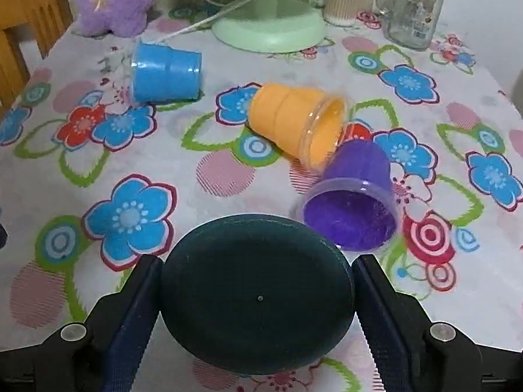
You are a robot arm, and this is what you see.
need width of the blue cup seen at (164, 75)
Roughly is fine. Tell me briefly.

I'd estimate 3 inches.

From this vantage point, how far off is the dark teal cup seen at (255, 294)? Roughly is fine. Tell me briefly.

I'd say 4 inches.

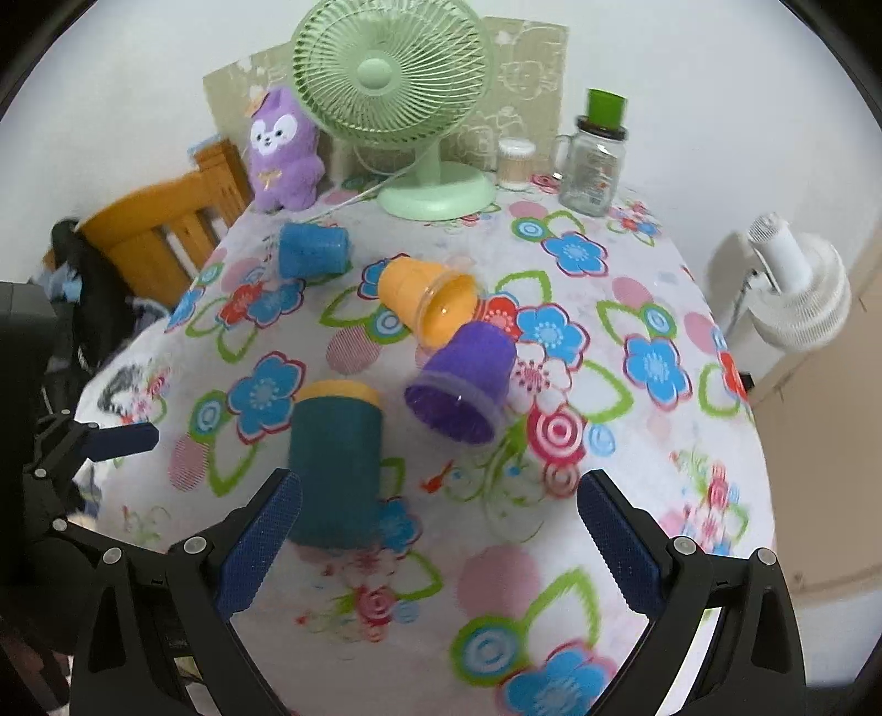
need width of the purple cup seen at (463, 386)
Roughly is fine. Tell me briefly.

I'd estimate 2 inches.

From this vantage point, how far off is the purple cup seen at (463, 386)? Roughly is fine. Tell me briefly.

I'd say 8 inches.

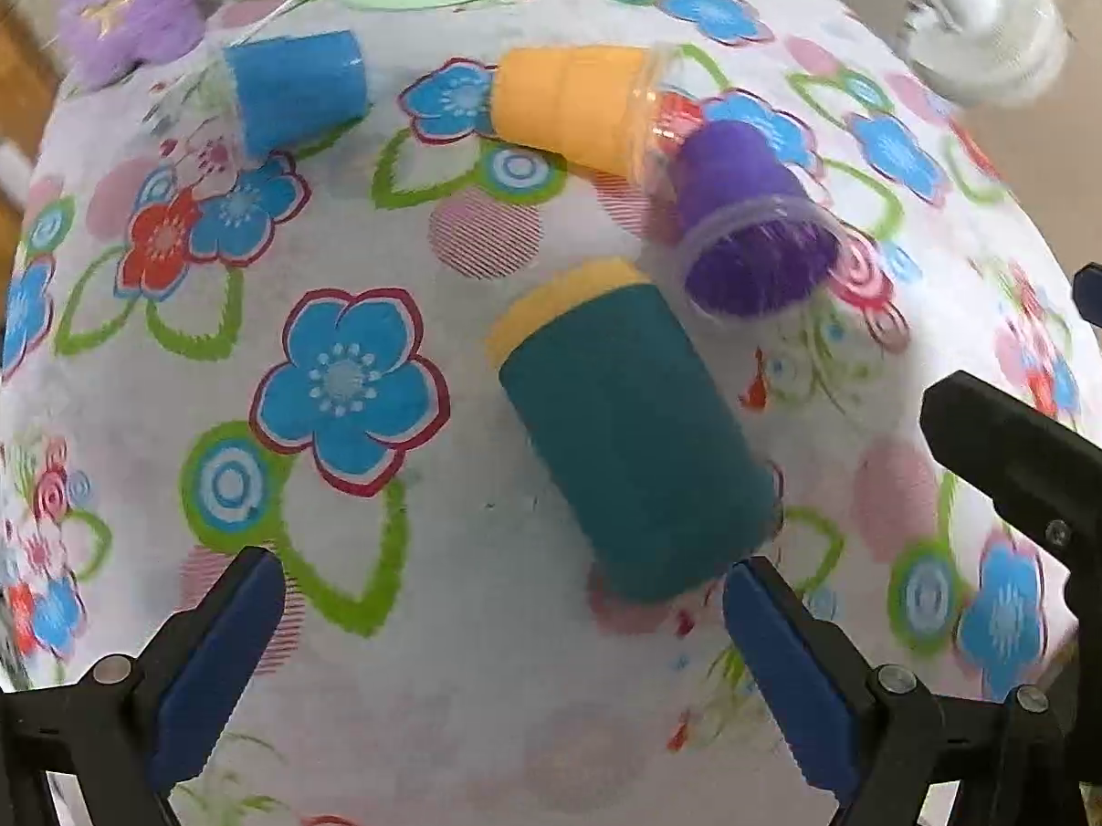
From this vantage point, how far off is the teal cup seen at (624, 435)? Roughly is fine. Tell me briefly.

I'd say 7 inches.

